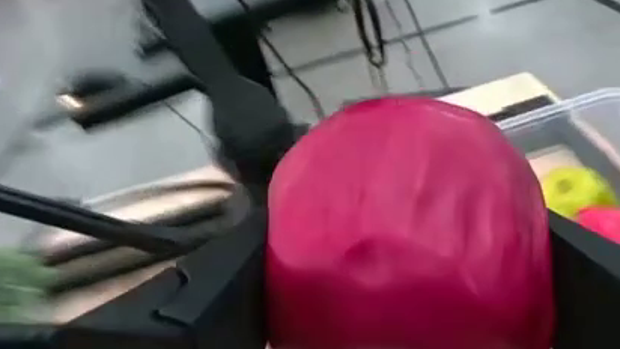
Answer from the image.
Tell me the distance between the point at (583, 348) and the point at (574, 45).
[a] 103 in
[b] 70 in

[a]

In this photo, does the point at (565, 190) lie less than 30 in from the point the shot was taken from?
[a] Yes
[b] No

[a]

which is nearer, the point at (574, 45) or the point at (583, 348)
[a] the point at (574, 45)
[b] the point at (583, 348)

[b]

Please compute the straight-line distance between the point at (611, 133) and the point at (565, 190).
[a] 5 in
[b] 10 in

[a]

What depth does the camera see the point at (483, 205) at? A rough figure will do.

3 in.

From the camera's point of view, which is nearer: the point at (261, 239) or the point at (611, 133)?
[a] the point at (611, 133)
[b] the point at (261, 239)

[b]

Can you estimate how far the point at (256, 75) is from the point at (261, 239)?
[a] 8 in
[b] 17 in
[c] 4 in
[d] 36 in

[d]

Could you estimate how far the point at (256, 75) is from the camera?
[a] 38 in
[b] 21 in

[a]

